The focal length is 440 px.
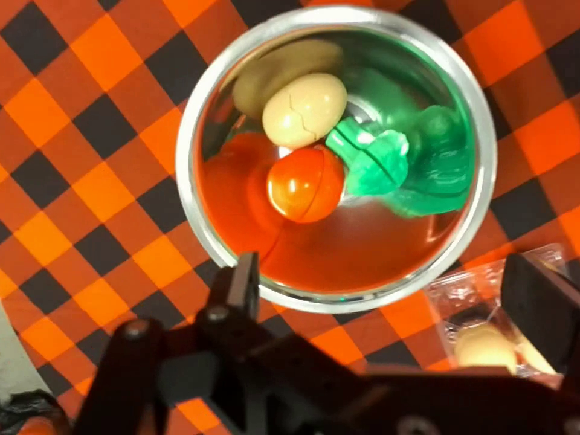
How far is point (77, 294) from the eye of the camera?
43.3cm

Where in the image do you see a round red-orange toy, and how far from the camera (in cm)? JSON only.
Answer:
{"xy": [304, 185], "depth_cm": 32.3}

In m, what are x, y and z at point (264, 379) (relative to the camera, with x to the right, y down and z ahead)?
(-0.005, 0.033, 0.091)

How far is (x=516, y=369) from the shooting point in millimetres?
380

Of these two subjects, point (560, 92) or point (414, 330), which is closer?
point (560, 92)

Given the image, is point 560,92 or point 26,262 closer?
point 560,92

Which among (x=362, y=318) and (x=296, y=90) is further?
(x=362, y=318)

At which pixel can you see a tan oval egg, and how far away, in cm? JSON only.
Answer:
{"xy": [304, 112], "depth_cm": 30.3}

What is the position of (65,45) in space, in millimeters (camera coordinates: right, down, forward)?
(-174, -134, 346)

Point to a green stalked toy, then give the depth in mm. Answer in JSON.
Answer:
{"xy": [379, 165], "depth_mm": 308}

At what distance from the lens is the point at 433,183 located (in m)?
0.309

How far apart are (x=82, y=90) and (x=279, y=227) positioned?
192 mm

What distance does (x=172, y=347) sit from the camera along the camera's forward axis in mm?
109

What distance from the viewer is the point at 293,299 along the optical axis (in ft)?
1.054

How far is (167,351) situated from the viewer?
0.346 ft

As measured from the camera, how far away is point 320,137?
320 mm

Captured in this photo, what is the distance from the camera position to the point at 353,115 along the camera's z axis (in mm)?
334

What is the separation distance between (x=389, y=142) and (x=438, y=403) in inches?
9.56

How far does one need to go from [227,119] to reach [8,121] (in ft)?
0.657
